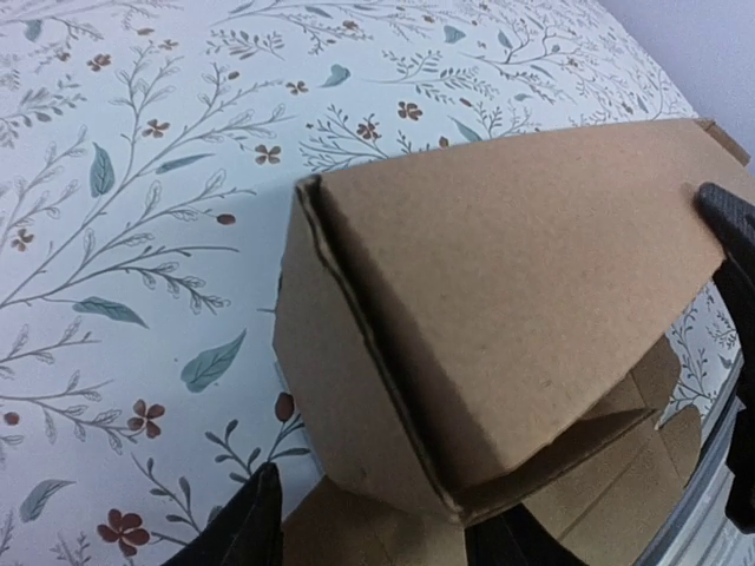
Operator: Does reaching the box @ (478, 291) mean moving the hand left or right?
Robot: right
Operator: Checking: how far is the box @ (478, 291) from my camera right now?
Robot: roughly 5cm
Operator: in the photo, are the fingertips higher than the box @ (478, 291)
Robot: no
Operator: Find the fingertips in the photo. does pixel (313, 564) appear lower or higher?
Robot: lower
